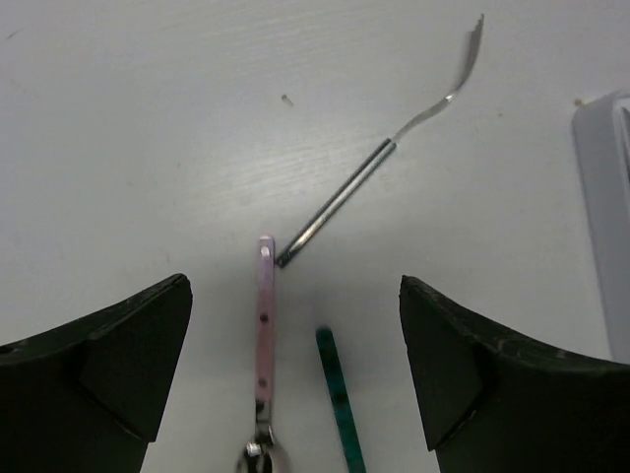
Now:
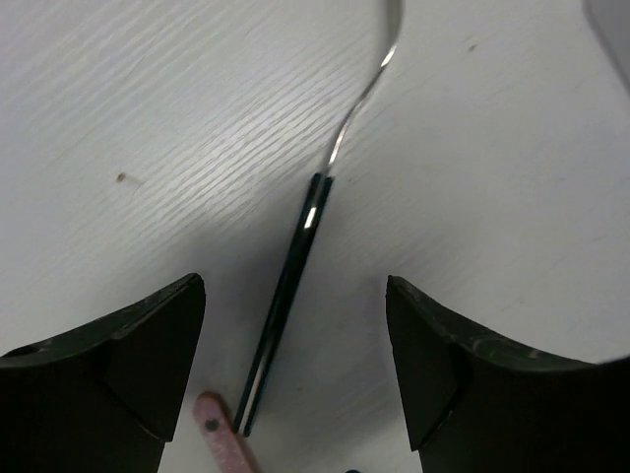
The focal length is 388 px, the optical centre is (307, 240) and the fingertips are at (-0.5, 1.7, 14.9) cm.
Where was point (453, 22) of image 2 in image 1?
[494, 96]
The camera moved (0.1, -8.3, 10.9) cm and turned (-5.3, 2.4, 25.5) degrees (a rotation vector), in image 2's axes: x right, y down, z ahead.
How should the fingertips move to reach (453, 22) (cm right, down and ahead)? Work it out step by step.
Match in image 1: (494, 96)
Lens distortion: small
With the camera's turn undone = (494, 96) rotated by (5.3, -2.4, -25.5) degrees = (393, -9)
Parallax in x = 393 - 453 = -60 px
Pixels from centre = 393 - 307 = 86 px
Depth = (focal length * move right - pixels from centre * move ahead) / parallax = (388 * 0.1 - 86 * 10.9) / (-60) = (38.8 - 937.4) / (-60) = -898.6 / (-60) = 15.0 cm
Right of the camera = (x - centre x) * depth / focal length = (453 - 307) * 15.0 / 388 = 5.6 cm
Down from the camera = (y - centre y) * depth / focal length = (22 - 240) * 15.0 / 388 = -8.4 cm
Offset = (right, down, depth) - fingertips = (5.6, -8.4, 15.0) - (-0.5, 1.7, 14.9) = (6.1, -10.1, 0.1) cm
Between the fingers? no
